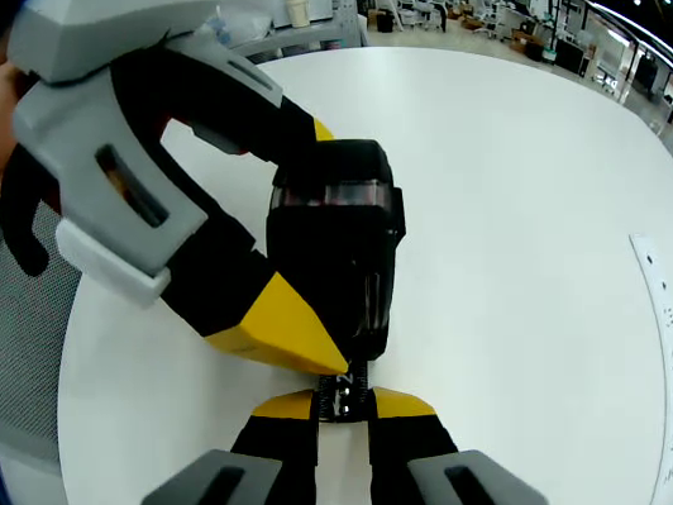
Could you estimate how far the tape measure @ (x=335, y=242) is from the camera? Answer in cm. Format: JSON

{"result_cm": 8.1}

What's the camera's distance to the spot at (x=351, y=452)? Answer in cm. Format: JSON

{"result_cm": 10.6}

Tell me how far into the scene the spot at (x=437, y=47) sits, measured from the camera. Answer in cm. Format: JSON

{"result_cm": 235.7}

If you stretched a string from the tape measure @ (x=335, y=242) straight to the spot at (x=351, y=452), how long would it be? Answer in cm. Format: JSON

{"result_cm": 10.6}

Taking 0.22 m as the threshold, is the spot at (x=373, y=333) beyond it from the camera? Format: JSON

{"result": false}

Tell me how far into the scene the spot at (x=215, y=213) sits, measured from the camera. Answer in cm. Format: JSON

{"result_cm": 6.5}

